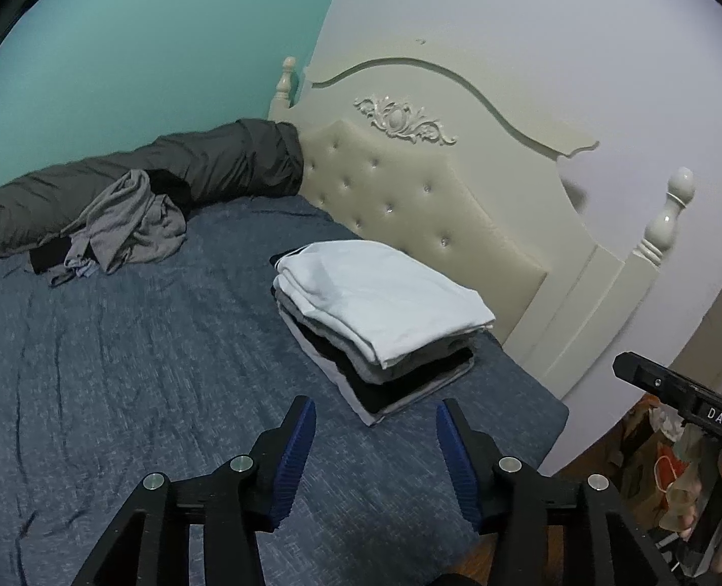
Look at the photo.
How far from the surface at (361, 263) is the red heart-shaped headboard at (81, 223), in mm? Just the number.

Not in frame.

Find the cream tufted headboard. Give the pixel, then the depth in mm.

(425, 198), 741 millimetres

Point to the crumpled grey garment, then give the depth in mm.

(126, 224), 652 millimetres

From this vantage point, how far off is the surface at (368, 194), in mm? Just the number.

875

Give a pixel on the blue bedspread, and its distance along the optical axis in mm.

(121, 360), 438 millimetres

